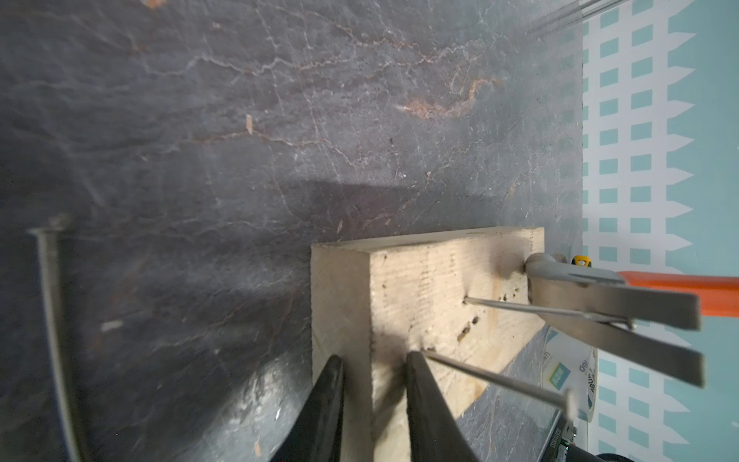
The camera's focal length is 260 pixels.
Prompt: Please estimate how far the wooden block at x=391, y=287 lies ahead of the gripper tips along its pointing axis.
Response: 0.8 centimeters

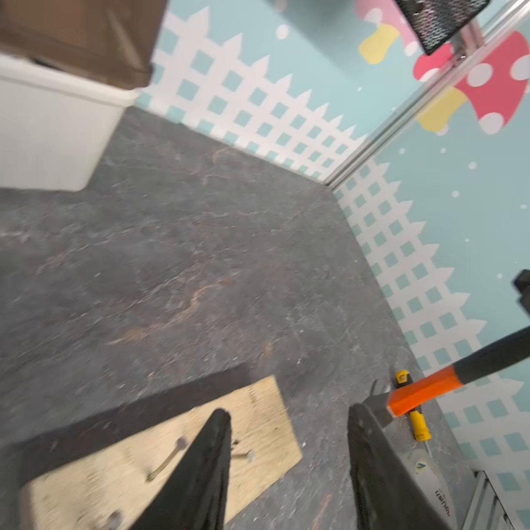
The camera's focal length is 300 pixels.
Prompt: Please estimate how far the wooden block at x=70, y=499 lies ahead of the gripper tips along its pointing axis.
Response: 3.2 centimeters

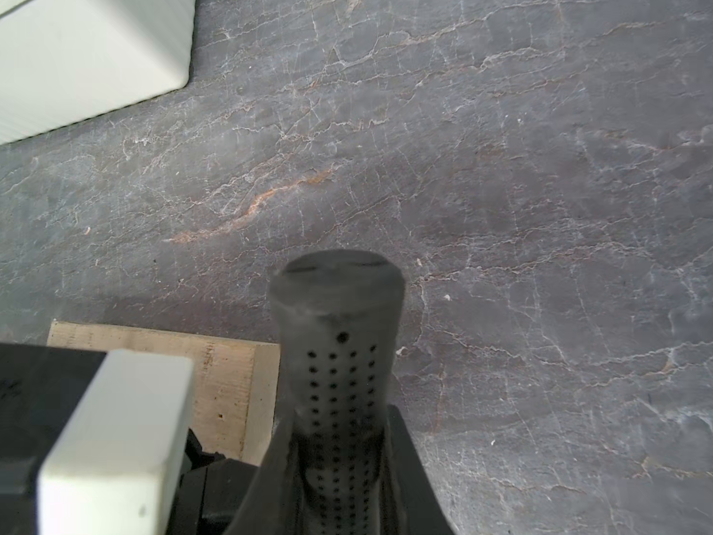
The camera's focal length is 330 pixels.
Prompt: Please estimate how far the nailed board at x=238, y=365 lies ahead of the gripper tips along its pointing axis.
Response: 10.4 centimeters

